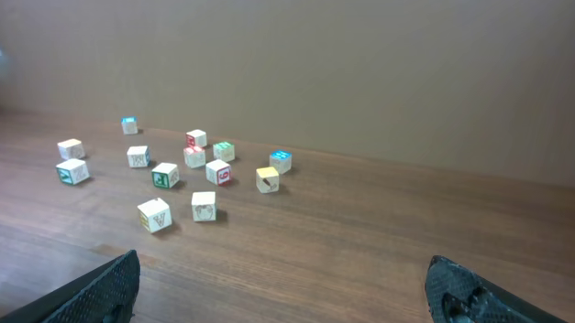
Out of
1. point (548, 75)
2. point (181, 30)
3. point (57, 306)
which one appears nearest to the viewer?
point (57, 306)

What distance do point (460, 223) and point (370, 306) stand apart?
0.728 feet

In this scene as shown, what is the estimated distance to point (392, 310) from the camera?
29.5 centimetres

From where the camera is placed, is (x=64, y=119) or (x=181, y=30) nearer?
(x=181, y=30)

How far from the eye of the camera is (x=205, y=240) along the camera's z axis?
0.38m

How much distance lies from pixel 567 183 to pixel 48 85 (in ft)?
3.90

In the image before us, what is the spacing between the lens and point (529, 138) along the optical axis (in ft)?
1.74

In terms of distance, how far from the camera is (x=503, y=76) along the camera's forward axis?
501mm

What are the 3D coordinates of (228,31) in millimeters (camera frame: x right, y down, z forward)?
(-117, -259, 587)

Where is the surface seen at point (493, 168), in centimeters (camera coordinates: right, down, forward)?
(39.5, 1.4, 57.0)

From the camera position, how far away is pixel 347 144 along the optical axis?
0.63 m

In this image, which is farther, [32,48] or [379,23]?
[32,48]

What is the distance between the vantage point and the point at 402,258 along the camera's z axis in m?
0.36

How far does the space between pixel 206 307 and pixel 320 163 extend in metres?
0.36

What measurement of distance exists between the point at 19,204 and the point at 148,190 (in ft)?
0.57

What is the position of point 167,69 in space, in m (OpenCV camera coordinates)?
(-0.268, -0.207, 0.657)

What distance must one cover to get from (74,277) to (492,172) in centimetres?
68.2

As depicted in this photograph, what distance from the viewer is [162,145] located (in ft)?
2.08

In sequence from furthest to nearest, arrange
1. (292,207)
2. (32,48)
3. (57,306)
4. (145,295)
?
(32,48), (292,207), (145,295), (57,306)

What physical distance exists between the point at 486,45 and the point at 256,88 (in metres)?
0.42

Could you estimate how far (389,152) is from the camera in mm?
609

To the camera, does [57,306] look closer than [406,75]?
Yes

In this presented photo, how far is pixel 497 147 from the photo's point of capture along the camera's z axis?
1.810ft
